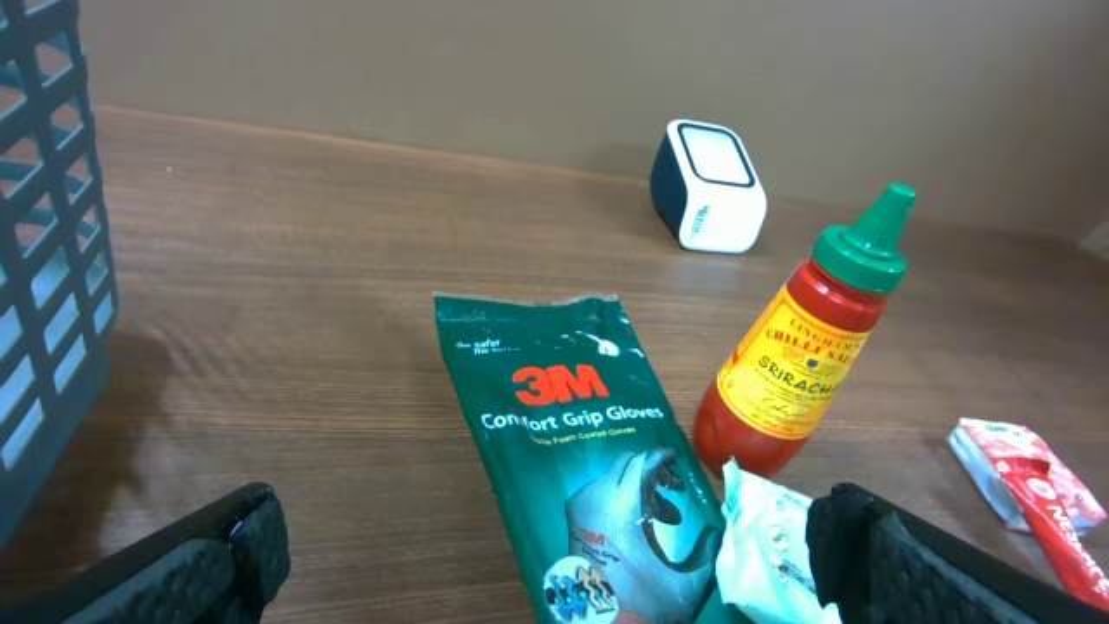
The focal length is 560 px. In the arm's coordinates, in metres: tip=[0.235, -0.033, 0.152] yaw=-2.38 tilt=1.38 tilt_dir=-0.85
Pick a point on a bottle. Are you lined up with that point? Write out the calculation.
Bottle: pixel (801, 361)
Spot straight below the gripper: below the image
Gap right in the image ≈ 0.145 m
Gap up in the image ≈ 0.155 m
Image right, in the arm's axes = (cos(yaw), sin(yaw)) = (cos(-2.38), sin(-2.38)) = (-0.724, -0.690)
Image up, in the arm's axes = (-sin(yaw), cos(yaw)) = (0.690, -0.724)
Move = gap right * image right + gap up * image up = 0.145 * (-0.724, -0.690) + 0.155 * (0.690, -0.724) = (0.002, -0.212) m
Goal = tip + move = (0.235, -0.033) + (0.002, -0.212) = (0.237, -0.245) m
Distance to move = sqrt(0.002^2 + (-0.212)^2) = 0.212 m
Lined up (within 0.02 m)? 0.212 >= 0.02, so no
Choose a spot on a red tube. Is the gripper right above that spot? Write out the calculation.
Red tube: pixel (1026, 481)
Spot straight below the gripper: below the image
Gap right in the image ≈ 0.339 m
Gap up in the image ≈ 0.161 m
Image right, in the arm's axes = (cos(yaw), sin(yaw)) = (cos(-2.38), sin(-2.38)) = (-0.724, -0.690)
Image up, in the arm's axes = (-sin(yaw), cos(yaw)) = (0.690, -0.724)
Move = gap right * image right + gap up * image up = 0.339 * (-0.724, -0.690) + 0.161 * (0.690, -0.724) = (-0.134, -0.350) m
Goal = tip + move = (0.235, -0.033) + (-0.134, -0.350) = (0.101, -0.383) m
Distance to move = sqrt((-0.134)^2 + (-0.350)^2) = 0.375 m
Lined up (within 0.02 m)? 0.375 >= 0.02, so no
